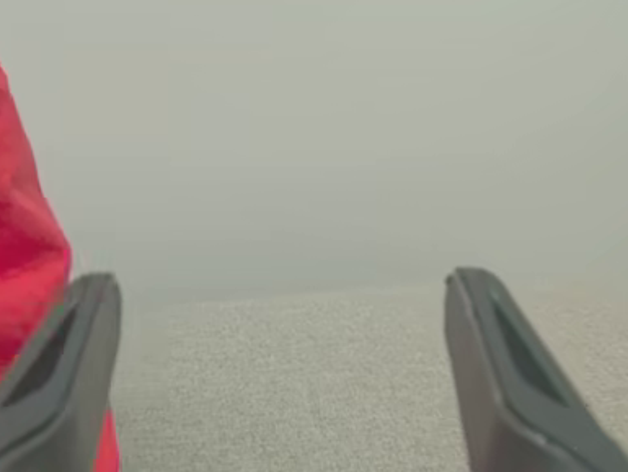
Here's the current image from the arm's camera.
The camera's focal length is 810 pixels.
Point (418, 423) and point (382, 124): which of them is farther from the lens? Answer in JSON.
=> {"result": "point (382, 124)"}
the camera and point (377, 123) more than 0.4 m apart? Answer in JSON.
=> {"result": true}
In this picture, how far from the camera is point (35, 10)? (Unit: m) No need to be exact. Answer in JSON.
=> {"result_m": 0.70}
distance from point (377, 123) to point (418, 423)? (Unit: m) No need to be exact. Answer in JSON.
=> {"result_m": 0.45}
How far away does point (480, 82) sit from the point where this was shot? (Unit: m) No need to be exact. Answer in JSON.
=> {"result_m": 0.79}
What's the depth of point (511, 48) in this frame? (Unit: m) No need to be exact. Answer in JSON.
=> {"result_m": 0.78}
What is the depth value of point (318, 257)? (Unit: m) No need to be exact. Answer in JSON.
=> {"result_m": 0.83}
